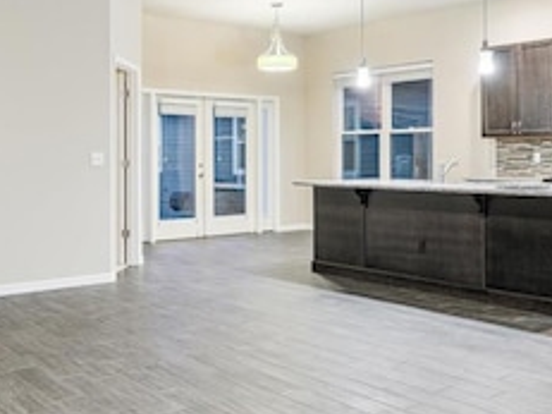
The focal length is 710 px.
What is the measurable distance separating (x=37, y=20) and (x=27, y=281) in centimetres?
224

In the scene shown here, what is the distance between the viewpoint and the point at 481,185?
19.5 feet

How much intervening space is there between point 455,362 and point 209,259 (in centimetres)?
421

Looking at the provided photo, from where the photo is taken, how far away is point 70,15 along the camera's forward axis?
6.08 meters

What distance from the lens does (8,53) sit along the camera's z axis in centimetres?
570

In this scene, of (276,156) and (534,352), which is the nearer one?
(534,352)

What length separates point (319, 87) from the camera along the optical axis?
10819 millimetres

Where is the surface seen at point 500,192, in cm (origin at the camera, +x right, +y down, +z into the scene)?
(167, -12, 554)

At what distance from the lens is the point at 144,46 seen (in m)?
9.09

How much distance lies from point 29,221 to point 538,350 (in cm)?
401

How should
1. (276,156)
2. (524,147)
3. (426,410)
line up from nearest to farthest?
(426,410) → (524,147) → (276,156)

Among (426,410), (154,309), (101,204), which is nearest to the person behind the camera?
(426,410)

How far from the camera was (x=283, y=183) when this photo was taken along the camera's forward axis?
10835mm

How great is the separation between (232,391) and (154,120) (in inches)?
243

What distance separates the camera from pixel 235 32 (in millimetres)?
10107

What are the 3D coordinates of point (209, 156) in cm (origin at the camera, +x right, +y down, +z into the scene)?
(-98, -73, 997)

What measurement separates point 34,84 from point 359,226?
3.21 metres

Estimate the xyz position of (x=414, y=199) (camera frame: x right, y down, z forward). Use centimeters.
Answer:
(117, -8, 628)

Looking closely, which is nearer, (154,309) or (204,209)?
(154,309)

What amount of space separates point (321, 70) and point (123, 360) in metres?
7.49

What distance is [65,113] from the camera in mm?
6102

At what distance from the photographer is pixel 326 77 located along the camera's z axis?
10.7 meters

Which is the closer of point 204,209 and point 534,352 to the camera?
point 534,352
